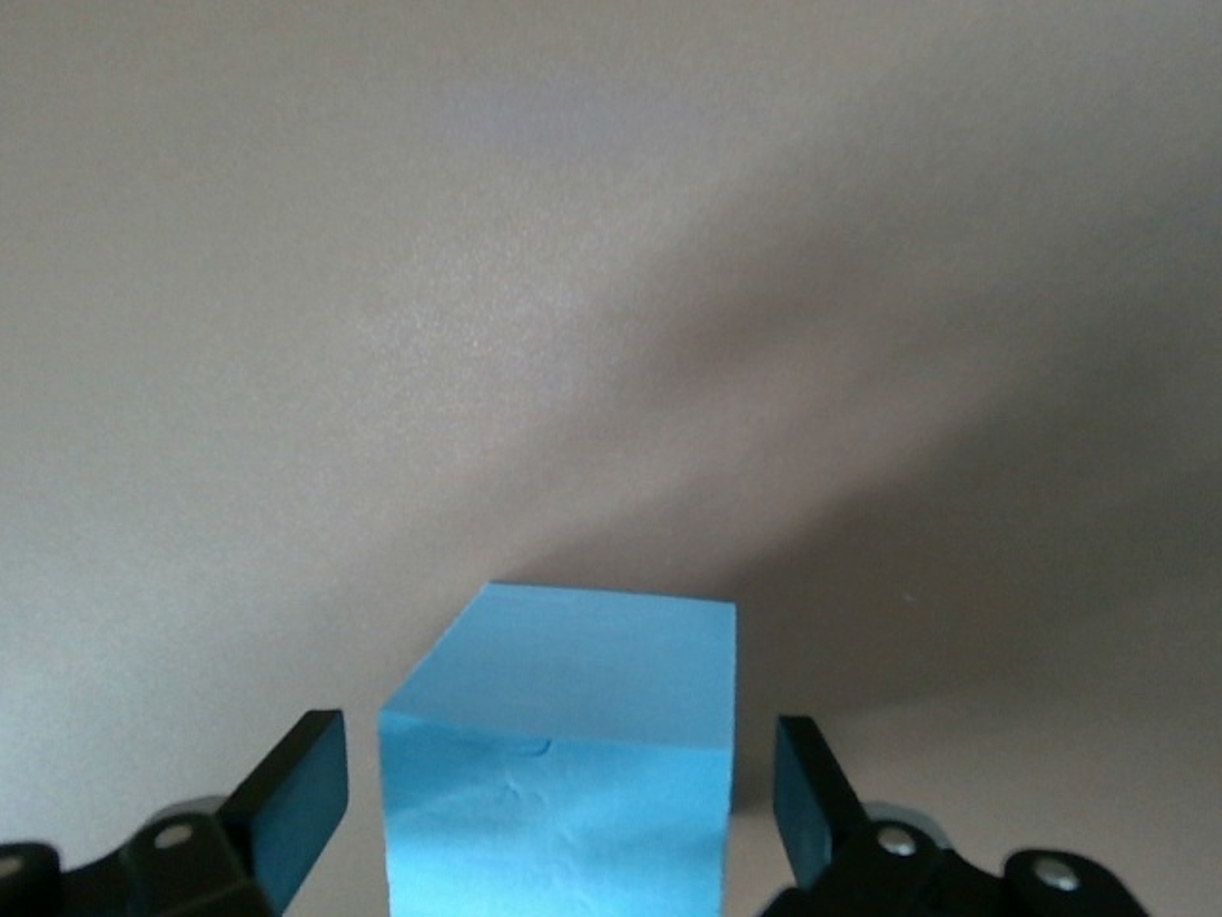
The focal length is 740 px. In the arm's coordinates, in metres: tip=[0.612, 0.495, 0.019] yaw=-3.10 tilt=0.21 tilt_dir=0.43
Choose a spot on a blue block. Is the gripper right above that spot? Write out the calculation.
Blue block: pixel (558, 776)
Going straight down, the gripper lands at: (567, 730)
Offset right in the image: about 0.009 m
Offset up in the image: about 0.016 m (measured in the arm's xy plane; from this camera angle, the point appears below the landing spot)
Image right, in the arm's axes = (cos(yaw), sin(yaw)) = (cos(-3.10), sin(-3.10)) = (-0.999, -0.042)
Image up, in the arm's axes = (-sin(yaw), cos(yaw)) = (0.042, -0.999)
Move = offset right * image right + offset up * image up = 0.009 * (-0.999, -0.042) + 0.016 * (0.042, -0.999) = (-0.008, -0.016) m
Target = tip + move = (0.612, 0.495) + (-0.008, -0.016) = (0.604, 0.479) m
Length of the move = sqrt((-0.008)^2 + (-0.016)^2) = 0.018 m
Lined up (within 0.02 m)? 0.018 < 0.02, so yes
